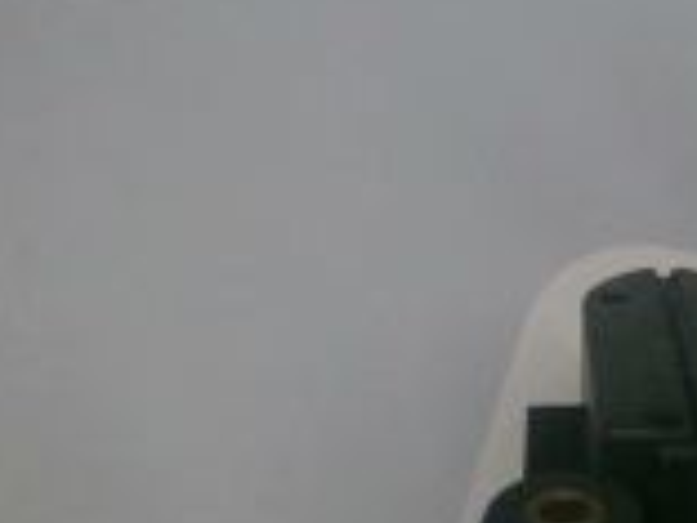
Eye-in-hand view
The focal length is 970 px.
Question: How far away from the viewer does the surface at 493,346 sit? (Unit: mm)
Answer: 162

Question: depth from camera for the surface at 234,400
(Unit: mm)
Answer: 168

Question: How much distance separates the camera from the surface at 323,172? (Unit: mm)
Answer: 186

